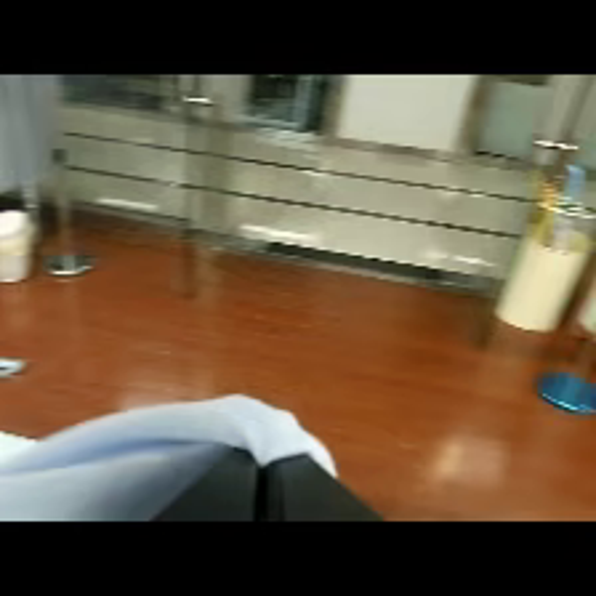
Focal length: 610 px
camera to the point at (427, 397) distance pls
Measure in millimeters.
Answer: Around 1122 millimeters
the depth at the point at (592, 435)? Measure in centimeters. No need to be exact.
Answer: Around 106 centimeters
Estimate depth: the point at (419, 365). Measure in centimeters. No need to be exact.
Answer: Around 120 centimeters
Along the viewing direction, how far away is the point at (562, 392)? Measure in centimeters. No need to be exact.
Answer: Around 114 centimeters
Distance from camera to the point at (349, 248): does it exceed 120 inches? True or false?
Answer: False
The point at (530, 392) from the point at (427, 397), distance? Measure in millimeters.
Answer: Around 204 millimeters
